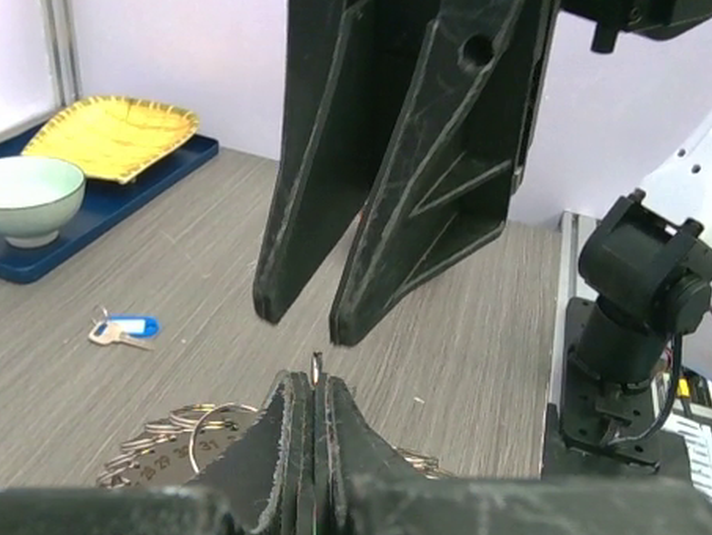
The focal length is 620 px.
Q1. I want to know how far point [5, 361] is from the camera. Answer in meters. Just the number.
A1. 0.443

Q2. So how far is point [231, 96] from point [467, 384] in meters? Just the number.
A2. 0.528

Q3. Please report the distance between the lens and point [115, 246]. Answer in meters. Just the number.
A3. 0.591

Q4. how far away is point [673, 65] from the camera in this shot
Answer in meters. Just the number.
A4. 0.680

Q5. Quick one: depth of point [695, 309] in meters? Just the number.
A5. 0.437

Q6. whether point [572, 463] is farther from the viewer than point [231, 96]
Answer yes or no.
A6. no

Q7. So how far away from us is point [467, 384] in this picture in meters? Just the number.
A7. 0.495

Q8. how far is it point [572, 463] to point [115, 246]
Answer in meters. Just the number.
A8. 0.448

